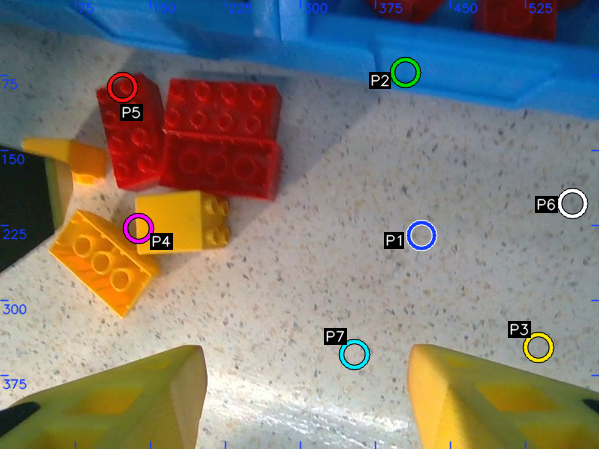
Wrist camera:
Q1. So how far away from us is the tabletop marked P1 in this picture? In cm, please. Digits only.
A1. 20.2

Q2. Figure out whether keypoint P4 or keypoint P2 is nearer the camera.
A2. keypoint P2

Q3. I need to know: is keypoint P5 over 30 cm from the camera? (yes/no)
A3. No.

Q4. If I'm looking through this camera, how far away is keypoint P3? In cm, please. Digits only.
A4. 19.0

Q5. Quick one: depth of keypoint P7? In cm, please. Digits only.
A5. 20.6

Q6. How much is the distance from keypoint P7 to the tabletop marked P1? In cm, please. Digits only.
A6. 7.7

